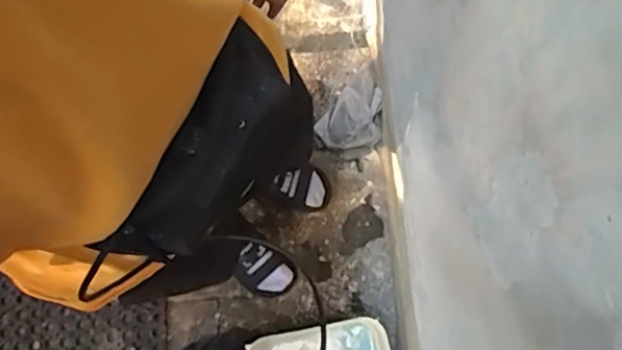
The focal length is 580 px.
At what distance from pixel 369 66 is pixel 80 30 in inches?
49.14

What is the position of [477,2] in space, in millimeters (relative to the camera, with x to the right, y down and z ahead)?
(136, -141, 455)

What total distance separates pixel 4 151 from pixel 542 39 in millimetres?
290

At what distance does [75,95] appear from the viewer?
0.961ft

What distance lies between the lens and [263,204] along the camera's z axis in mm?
1468

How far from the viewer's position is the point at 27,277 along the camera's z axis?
54.5 centimetres

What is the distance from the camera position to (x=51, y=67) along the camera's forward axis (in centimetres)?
27.3

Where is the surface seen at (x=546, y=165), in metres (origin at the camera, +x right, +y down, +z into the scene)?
(0.145, -0.007, 0.350)

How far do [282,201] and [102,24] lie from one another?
1.195 metres

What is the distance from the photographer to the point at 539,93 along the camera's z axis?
1.134 ft

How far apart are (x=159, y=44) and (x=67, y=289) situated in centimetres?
31.3

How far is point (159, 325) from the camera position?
145.0 cm

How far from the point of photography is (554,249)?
1.152 ft

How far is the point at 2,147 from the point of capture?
283 mm

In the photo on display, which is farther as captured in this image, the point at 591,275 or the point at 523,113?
the point at 523,113

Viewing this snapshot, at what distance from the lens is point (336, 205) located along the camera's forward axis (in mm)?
1479

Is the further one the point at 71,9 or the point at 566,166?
the point at 566,166

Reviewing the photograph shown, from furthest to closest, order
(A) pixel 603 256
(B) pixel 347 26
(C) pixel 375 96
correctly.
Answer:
(B) pixel 347 26 → (C) pixel 375 96 → (A) pixel 603 256

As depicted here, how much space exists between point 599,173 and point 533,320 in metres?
0.170

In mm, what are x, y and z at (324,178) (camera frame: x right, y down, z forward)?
(38, 4, 1494)

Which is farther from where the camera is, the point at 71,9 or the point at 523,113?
the point at 523,113

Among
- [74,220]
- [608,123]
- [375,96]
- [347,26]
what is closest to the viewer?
[608,123]

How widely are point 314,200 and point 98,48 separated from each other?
1184 millimetres
